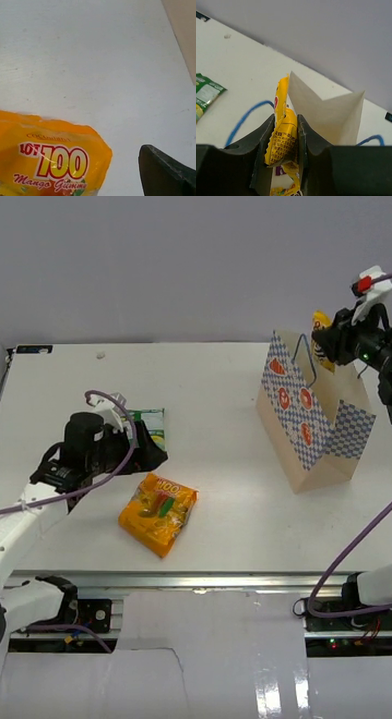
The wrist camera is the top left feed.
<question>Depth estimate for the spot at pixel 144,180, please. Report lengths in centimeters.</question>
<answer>13.7 cm</answer>
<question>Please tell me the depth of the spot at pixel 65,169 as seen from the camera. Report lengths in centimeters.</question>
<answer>23.1 cm</answer>
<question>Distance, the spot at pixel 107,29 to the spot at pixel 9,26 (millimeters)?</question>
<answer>131 mm</answer>
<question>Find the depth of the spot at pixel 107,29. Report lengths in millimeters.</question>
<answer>365 mm</answer>
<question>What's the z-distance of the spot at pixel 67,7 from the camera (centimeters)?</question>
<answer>33.1 cm</answer>
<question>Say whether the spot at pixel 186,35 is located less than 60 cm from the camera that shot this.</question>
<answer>yes</answer>
